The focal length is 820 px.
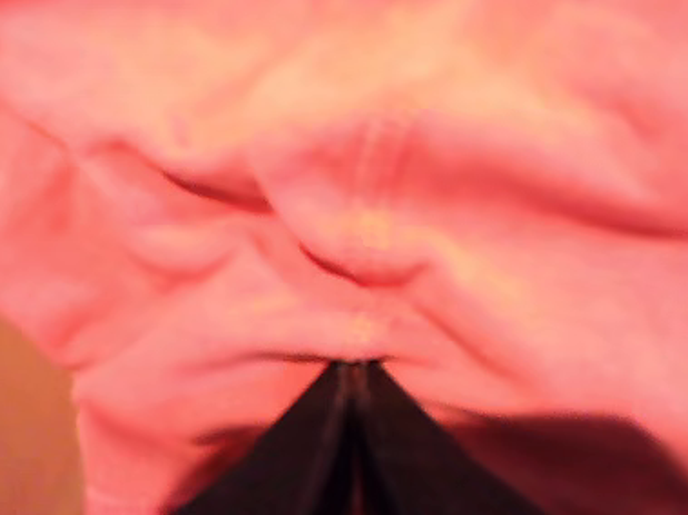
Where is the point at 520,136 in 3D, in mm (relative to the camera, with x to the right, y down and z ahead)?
(27, -19, 125)

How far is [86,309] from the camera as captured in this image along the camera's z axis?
14.7cm

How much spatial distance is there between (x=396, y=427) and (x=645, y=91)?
6.3 centimetres

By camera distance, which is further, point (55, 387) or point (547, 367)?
point (55, 387)

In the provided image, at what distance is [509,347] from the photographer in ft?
0.41

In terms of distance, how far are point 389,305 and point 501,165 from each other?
28 mm

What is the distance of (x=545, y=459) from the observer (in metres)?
0.12

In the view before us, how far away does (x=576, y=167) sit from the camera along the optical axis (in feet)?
0.41

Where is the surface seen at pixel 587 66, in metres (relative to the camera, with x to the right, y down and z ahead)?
(0.038, -0.030, 0.126)

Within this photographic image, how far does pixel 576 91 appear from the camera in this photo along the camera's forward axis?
0.13m

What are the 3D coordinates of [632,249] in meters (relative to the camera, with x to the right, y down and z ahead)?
(0.043, -0.001, 0.124)

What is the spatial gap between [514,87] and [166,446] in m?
0.08

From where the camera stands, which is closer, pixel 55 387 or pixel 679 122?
pixel 679 122

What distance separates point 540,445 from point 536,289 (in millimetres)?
23

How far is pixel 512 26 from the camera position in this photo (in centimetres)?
13.1

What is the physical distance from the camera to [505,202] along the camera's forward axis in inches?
5.01

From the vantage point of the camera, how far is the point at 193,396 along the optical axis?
0.14 meters

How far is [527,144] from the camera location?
12.5 cm

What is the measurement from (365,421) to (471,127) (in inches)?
1.86
